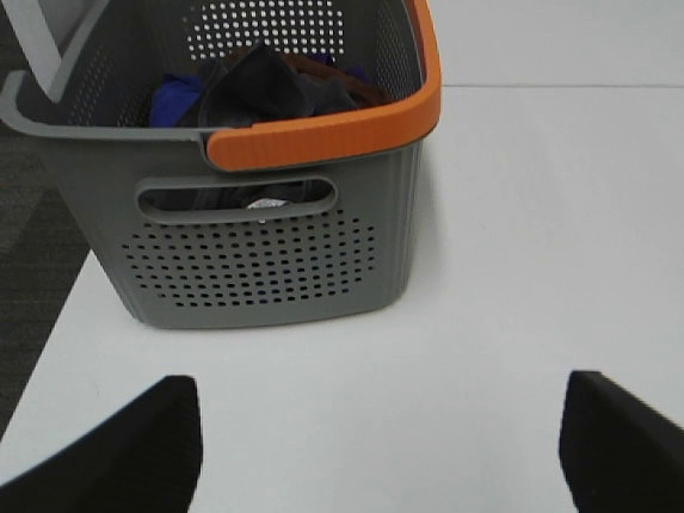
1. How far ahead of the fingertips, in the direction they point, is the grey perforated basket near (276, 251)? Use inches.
11
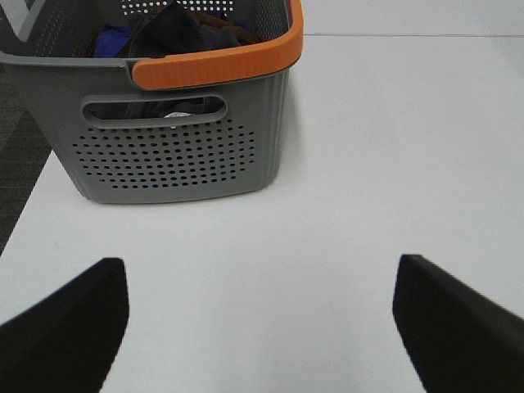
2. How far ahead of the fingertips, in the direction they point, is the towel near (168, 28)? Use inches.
17
